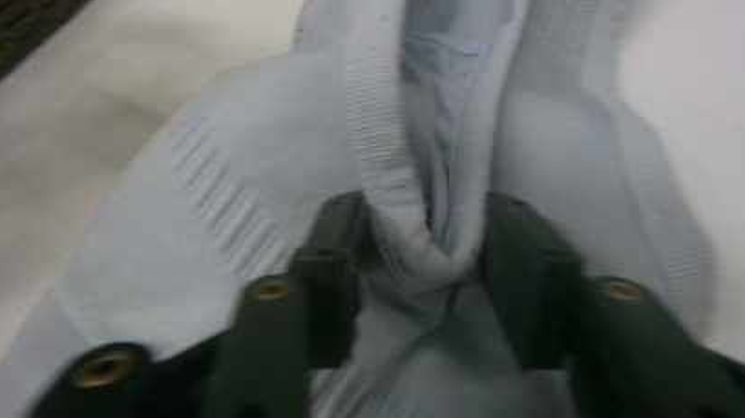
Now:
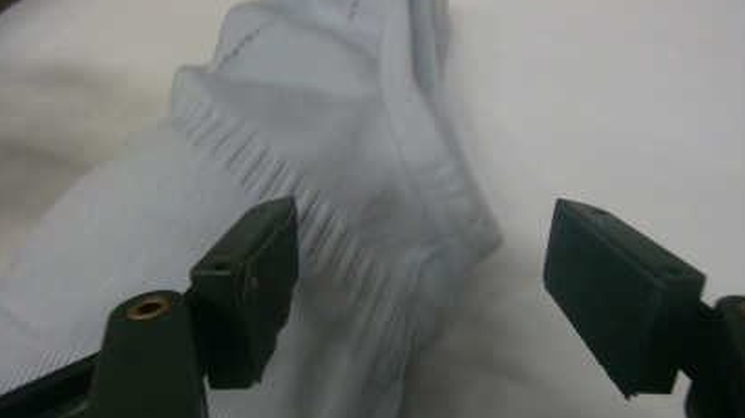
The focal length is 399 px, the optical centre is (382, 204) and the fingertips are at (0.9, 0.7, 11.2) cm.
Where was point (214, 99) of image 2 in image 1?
[399, 86]
